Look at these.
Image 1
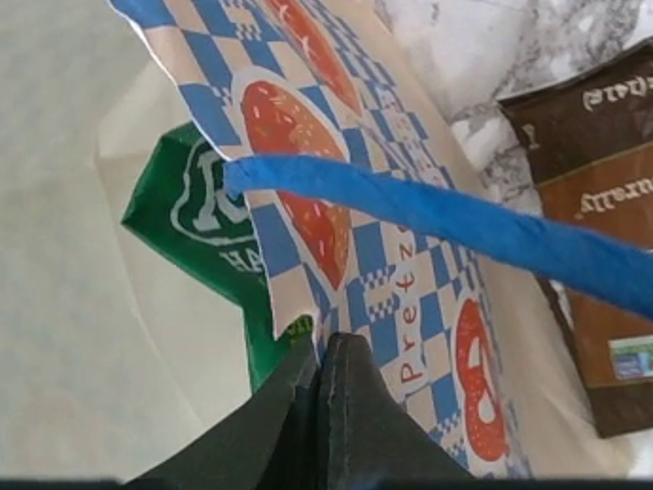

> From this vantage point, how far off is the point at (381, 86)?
That's 26.4 centimeters.
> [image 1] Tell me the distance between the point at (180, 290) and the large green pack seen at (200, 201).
Somewhere around 18.1 centimeters.
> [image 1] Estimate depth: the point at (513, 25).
35.8 centimeters.
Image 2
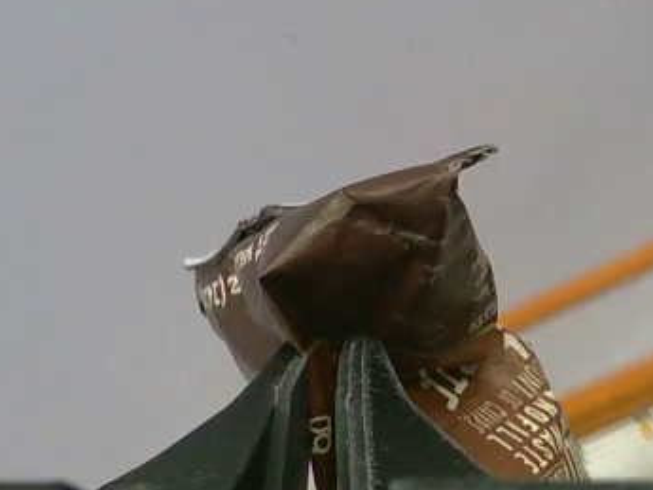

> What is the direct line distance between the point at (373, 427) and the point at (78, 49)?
They're about 42.3 centimeters apart.
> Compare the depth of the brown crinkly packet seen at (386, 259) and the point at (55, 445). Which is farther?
I think the point at (55, 445).
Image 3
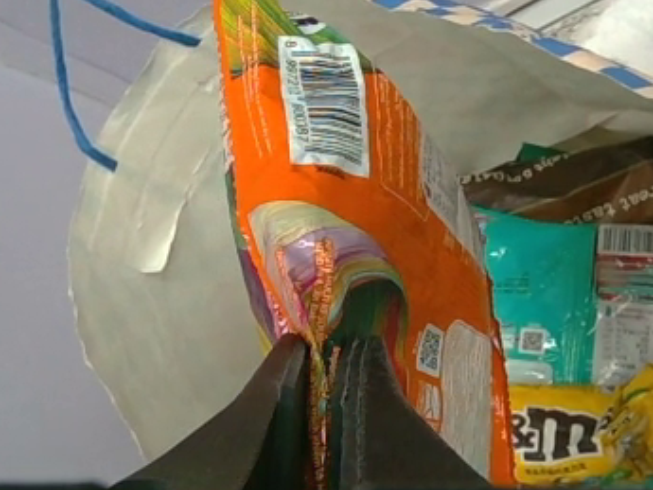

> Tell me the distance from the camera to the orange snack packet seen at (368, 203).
15.1 centimeters, roughly.
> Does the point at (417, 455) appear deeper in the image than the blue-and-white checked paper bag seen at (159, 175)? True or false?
false
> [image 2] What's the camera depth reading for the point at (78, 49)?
It's 46.1 centimeters away.
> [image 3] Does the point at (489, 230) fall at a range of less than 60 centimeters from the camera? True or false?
true
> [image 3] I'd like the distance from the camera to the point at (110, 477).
It's 44.1 centimeters away.
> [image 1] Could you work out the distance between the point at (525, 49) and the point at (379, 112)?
My estimate is 15.3 centimeters.
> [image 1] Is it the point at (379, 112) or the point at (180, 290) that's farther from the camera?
The point at (180, 290) is deeper.
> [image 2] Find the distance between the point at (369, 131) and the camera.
54.2 centimeters.
